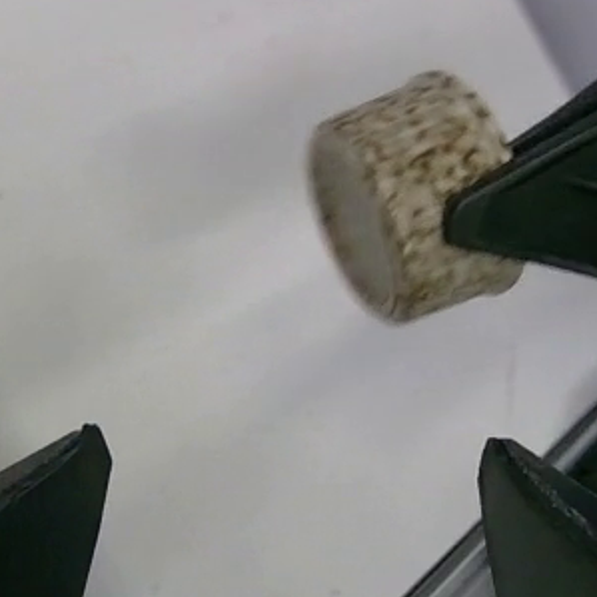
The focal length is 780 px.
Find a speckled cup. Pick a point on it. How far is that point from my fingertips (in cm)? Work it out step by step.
Where the fingertips would meet: at (291, 451), depth ≈ 14.9 cm
Speckled cup: at (402, 152), depth ≈ 21.3 cm
Forward = object depth - fingertip depth = 21.3 - 14.9 = 6.4 cm
Right of the fingertips ≈ 2.8 cm
Down from the fingertips ≈ -7.4 cm
Straight-line distance = √(forward² + right² + down²) = √(6.4² + 2.8² + (-7.4)²) = 10.2 cm
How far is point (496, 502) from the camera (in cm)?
14.0
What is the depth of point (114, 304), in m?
0.468
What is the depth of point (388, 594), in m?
0.522
